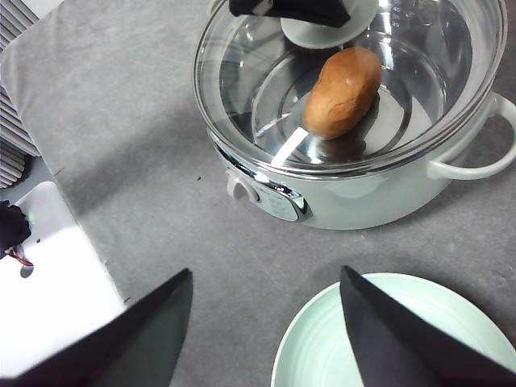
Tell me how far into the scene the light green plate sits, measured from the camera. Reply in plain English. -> The light green plate sits about 0.33 metres away.
